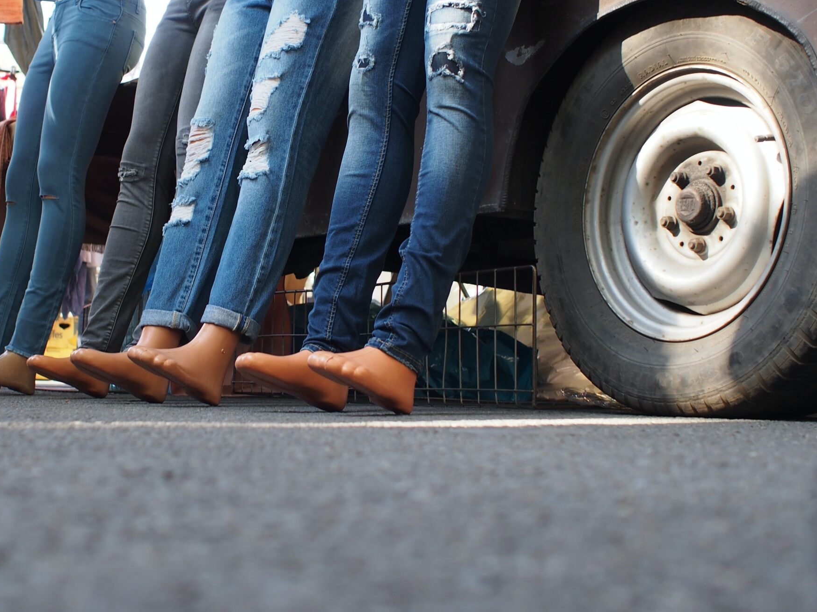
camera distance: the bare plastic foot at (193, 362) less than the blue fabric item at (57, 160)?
yes
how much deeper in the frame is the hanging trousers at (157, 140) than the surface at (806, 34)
94 centimetres
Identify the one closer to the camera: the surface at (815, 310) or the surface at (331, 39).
the surface at (815, 310)
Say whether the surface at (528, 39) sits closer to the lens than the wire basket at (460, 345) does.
yes
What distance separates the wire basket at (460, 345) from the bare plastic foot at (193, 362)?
74 centimetres
